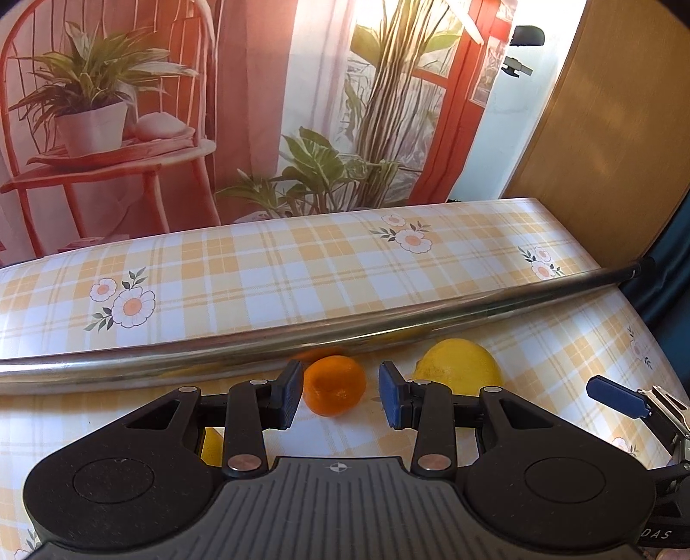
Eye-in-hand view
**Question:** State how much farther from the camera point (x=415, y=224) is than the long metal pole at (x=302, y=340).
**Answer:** 154 mm

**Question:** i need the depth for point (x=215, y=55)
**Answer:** 355 mm

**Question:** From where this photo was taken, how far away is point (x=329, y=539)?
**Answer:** 41 mm

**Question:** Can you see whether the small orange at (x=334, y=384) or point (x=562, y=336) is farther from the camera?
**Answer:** point (x=562, y=336)

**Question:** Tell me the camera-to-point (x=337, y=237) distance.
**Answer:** 309 mm

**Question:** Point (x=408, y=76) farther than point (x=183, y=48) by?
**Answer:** 120 mm

